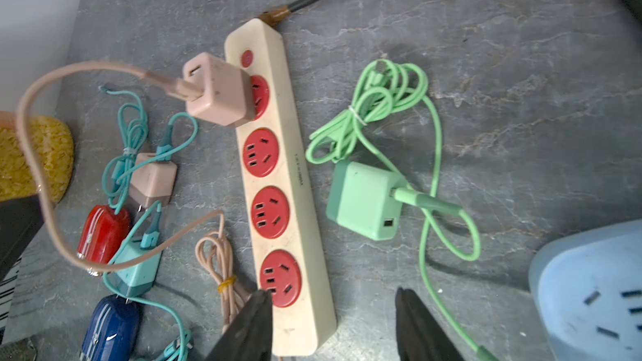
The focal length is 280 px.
The gripper needs to line up with the cream power strip seen at column 285, row 229; what side-to-side move does that take?
[a] right by 1.4 in
[b] left by 1.4 in
Answer:
[b]
How would you describe where the plug seen at column 224, row 104 is, relative to the fingers, on all three gripper axes?
[a] left by 3.1 in / up by 0.9 in / forward by 4.9 in
[b] right by 3.1 in / down by 0.9 in / forward by 4.9 in
[c] right by 3.1 in / up by 0.9 in / forward by 4.9 in
[d] left by 3.1 in / down by 0.9 in / forward by 4.9 in
Answer:
[a]
How far away along the pointing direction is the cream power strip seen at column 285, row 229 from the gripper fingertips?
[a] 0.9 in
[b] 3.7 in
[c] 0.4 in
[d] 1.8 in
Answer:
[b]
